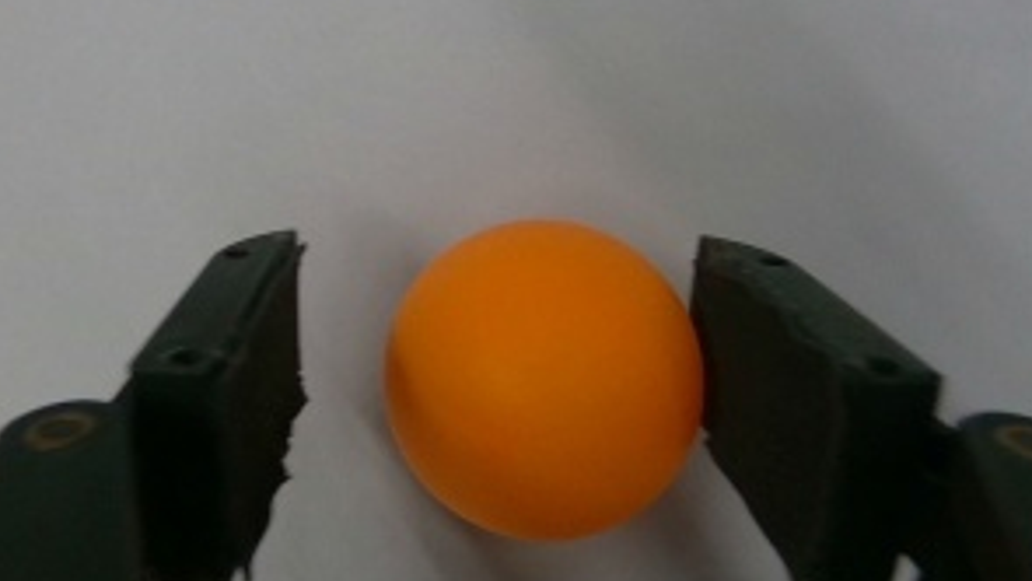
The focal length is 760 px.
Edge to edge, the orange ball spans 0.035 m.
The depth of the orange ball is 0.094 m.
